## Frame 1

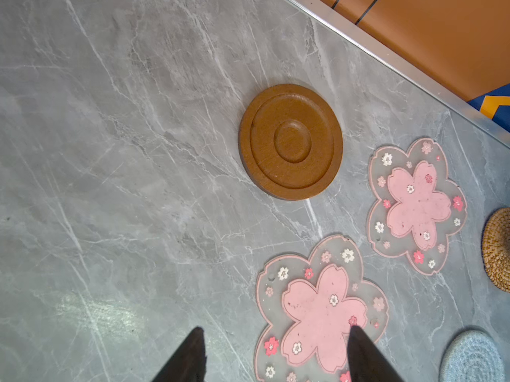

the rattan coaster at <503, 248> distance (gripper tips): 39.6 centimetres
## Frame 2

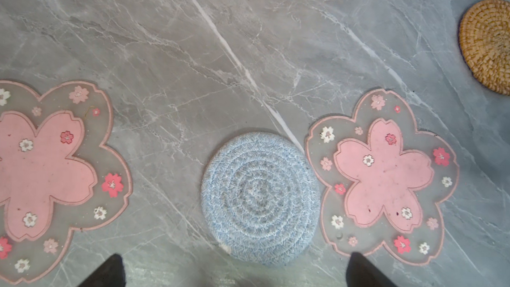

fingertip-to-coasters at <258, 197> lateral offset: 2.2 centimetres to the right
